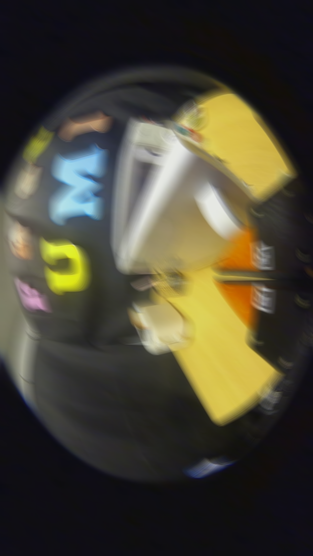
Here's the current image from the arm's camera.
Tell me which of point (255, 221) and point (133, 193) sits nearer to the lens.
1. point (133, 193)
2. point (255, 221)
2
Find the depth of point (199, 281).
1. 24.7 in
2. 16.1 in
2
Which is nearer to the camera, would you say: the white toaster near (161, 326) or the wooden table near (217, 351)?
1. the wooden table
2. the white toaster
1
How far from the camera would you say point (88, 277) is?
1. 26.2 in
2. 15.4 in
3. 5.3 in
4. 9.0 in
1
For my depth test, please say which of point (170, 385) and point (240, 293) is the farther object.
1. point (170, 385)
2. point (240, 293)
1
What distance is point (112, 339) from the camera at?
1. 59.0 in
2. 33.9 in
2
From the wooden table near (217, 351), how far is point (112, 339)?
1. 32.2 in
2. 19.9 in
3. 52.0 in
1
